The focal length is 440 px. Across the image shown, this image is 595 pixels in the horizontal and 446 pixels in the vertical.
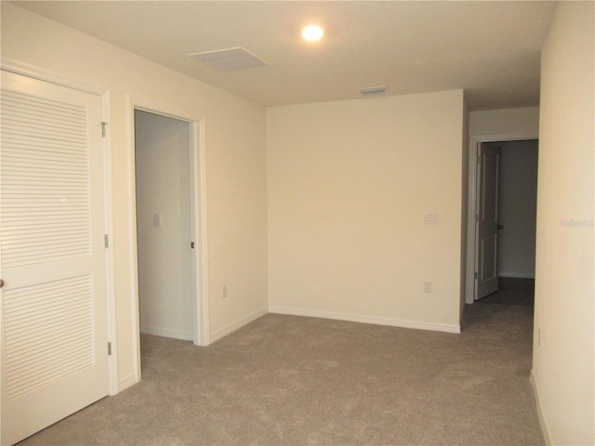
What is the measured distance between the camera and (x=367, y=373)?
3.44 meters

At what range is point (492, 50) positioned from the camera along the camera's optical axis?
3.21 m

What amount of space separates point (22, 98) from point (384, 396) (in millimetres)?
2943

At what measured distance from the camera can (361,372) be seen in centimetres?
348

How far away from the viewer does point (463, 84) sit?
4.13m

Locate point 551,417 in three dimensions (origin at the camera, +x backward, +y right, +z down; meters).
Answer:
(-2.36, 1.37, 1.05)

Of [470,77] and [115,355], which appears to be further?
[470,77]

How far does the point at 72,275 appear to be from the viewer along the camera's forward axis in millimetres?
2826

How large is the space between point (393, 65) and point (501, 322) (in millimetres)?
3026

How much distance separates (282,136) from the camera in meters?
5.15

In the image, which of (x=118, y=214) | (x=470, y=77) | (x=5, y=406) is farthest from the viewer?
(x=470, y=77)

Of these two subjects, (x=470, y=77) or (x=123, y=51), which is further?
(x=470, y=77)

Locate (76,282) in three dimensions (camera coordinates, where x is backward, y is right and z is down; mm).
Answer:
(-2857, -1437, 390)

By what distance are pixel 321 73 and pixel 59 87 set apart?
2026 millimetres

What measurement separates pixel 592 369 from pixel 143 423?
95.6 inches

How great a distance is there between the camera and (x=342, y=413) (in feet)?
9.24

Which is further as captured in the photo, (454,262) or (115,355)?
(454,262)

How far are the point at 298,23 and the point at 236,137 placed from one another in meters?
2.03

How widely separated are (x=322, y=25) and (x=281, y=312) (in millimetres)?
3448

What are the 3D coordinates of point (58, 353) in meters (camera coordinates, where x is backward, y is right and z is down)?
(-2.75, -1.50, 0.82)

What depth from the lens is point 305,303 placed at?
17.0 ft

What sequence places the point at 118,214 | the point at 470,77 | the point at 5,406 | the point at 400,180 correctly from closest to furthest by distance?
1. the point at 5,406
2. the point at 118,214
3. the point at 470,77
4. the point at 400,180

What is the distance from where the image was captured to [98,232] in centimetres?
297
